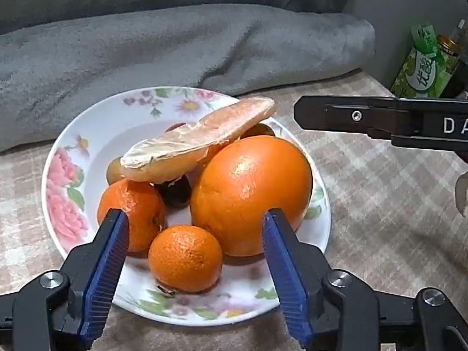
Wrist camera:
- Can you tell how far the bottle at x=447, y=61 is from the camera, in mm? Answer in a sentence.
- From the lens, the bottle at x=447, y=61 is about 583 millimeters away.
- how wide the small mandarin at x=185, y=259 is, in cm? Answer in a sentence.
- The small mandarin at x=185, y=259 has a width of 3.5 centimeters.
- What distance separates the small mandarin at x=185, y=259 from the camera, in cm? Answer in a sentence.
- In camera coordinates, the small mandarin at x=185, y=259 has a depth of 14.0 centimeters.
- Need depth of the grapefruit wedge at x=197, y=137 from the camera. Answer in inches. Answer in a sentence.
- The range from the camera to the grapefruit wedge at x=197, y=137 is 7.2 inches.
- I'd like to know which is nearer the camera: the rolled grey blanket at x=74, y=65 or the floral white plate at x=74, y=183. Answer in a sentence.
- Out of the rolled grey blanket at x=74, y=65 and the floral white plate at x=74, y=183, closest to the camera is the floral white plate.
